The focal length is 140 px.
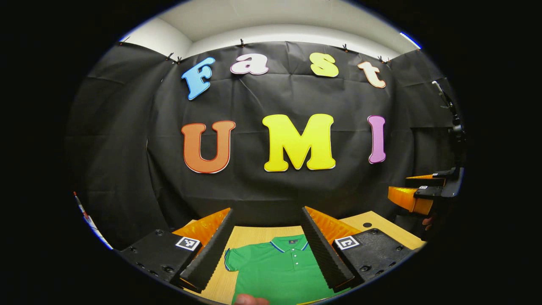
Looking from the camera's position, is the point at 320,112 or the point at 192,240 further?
the point at 320,112

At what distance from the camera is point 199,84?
2.078ft

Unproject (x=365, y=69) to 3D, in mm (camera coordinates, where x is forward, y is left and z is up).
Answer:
(527, -621, 626)

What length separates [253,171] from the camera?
24.45 inches

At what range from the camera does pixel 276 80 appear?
2.038 feet

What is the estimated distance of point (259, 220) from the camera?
0.61m

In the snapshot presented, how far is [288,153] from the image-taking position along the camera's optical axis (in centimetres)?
61.4

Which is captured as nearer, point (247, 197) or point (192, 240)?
point (192, 240)

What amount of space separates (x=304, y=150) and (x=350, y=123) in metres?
0.31

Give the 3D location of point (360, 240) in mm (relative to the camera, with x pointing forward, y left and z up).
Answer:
(56, -61, -65)

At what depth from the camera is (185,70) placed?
2.064ft

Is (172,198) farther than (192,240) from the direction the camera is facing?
Yes

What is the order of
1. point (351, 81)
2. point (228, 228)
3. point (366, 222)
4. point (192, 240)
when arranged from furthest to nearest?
point (351, 81)
point (366, 222)
point (228, 228)
point (192, 240)

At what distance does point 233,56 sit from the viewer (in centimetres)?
63.1

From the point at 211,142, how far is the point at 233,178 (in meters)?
0.23

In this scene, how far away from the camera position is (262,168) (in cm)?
62.1

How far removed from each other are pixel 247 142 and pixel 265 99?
10.38 inches

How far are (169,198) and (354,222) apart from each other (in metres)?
1.05

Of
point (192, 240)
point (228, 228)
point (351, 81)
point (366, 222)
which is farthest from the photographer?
point (351, 81)

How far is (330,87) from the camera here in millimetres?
617

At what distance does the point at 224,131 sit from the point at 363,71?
98.4cm

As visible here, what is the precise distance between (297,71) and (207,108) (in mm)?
553

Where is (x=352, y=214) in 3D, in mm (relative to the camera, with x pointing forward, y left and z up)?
(595, -469, -384)
